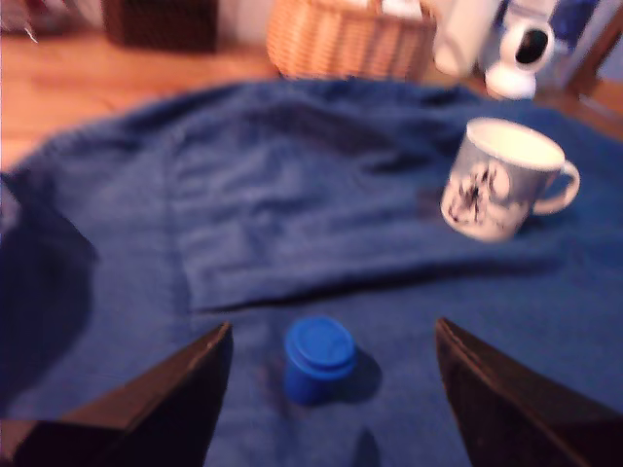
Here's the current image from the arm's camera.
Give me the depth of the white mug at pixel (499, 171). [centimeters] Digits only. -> 35
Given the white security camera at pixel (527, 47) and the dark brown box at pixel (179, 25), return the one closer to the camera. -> dark brown box
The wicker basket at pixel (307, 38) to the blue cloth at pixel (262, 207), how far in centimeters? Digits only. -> 29
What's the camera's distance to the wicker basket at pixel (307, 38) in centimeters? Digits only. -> 54
